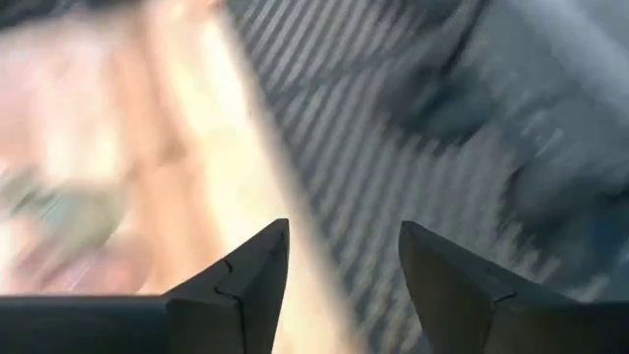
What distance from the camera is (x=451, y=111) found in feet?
1.205

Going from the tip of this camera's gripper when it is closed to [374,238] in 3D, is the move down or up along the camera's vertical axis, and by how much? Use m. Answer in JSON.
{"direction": "down", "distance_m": 0.041}

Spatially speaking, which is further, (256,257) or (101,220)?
(101,220)

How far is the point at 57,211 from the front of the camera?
1.130 feet

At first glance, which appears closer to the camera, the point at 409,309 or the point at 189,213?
the point at 409,309

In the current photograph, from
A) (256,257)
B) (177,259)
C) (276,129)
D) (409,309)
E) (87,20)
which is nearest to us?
(256,257)

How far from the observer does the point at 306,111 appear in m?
0.376

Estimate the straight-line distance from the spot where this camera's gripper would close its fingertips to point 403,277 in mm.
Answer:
224

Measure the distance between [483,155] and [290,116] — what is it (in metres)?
0.219

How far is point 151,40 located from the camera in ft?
1.394

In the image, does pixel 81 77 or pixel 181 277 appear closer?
pixel 181 277

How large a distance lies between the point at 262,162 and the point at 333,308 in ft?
0.550

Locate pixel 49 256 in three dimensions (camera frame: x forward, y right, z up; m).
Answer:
(0.328, -0.274, -0.080)

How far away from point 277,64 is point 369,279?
27.6 cm

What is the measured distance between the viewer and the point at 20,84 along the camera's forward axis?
1.338ft

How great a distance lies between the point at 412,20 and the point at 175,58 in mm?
312

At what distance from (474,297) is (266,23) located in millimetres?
441

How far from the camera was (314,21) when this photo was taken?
0.423m

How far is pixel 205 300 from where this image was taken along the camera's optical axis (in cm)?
5.7

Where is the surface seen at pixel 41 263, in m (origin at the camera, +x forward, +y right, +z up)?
(0.326, -0.280, -0.086)

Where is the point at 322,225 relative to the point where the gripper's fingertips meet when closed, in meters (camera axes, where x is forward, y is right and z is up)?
(0.219, -0.003, -0.029)

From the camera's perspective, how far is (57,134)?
37.9 centimetres

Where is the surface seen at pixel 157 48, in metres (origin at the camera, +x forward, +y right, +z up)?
(0.420, -0.208, 0.172)

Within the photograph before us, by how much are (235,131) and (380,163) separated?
0.170 m

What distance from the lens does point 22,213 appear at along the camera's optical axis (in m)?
0.346

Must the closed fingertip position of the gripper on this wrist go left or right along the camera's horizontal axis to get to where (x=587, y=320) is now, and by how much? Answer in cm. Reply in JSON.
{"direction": "right", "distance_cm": 2.5}

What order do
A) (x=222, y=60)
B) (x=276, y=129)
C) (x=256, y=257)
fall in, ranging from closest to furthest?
1. (x=256, y=257)
2. (x=276, y=129)
3. (x=222, y=60)
